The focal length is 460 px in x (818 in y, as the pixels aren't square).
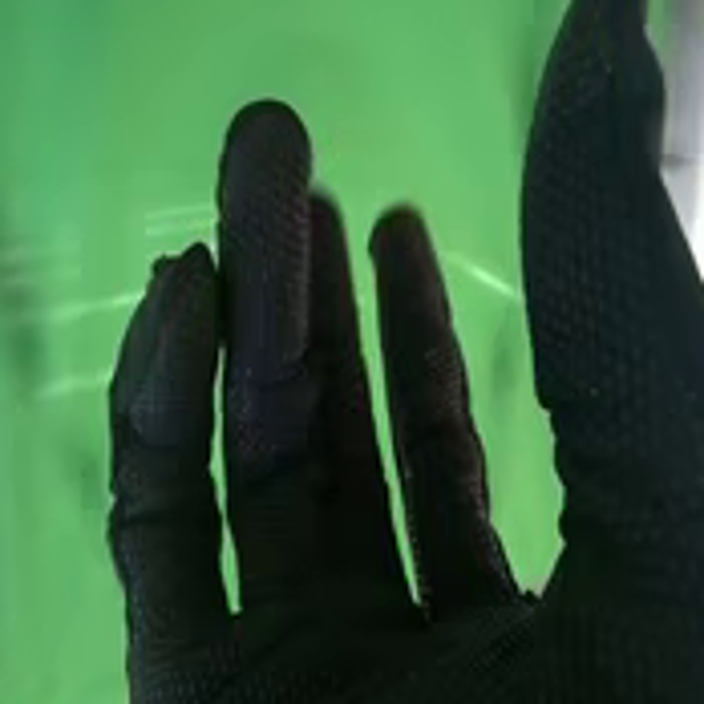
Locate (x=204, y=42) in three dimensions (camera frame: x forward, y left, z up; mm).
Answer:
(1031, 338, 398)

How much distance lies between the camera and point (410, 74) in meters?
1.094

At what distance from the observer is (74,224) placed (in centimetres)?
104.7

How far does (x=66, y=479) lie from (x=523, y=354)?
4.164 feet

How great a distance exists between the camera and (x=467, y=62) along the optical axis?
1.119m

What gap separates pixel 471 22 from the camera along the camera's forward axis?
3.619 feet

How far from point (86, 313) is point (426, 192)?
2.803 ft

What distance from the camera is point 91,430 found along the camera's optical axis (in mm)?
1189

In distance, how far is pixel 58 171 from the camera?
1016mm

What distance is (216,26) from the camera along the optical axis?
1029mm

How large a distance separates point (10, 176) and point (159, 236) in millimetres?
317

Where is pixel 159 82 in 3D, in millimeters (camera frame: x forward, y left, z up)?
(1031, 440, 347)

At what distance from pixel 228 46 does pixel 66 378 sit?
1.999ft

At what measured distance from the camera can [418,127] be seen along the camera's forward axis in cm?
112.2

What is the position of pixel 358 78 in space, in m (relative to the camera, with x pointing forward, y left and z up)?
(1.078, -0.014, 0.364)

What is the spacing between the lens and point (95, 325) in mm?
1109

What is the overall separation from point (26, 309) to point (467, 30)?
1.111 meters

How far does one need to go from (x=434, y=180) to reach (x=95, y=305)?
85.6 centimetres
